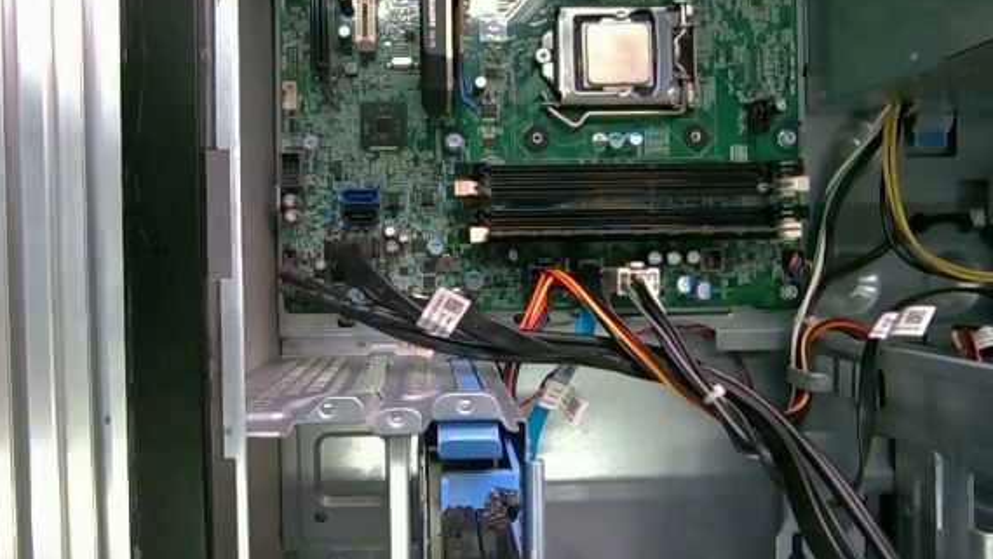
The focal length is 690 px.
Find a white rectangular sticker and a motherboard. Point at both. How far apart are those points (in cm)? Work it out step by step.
White rectangular sticker: pixel (445, 310), depth ≈ 25.1 cm
Motherboard: pixel (542, 39), depth ≈ 32.1 cm
Offset across the image ≈ 13.0 cm
Depth offset = 32.1 − 25.1 = 7.0 cm
Distance = √(offset across the image² + depth offset²) = √(13.0² + 7.0²) = 14.8 cm
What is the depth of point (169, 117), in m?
0.16
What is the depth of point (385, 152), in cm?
32.0
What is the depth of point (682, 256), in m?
0.32
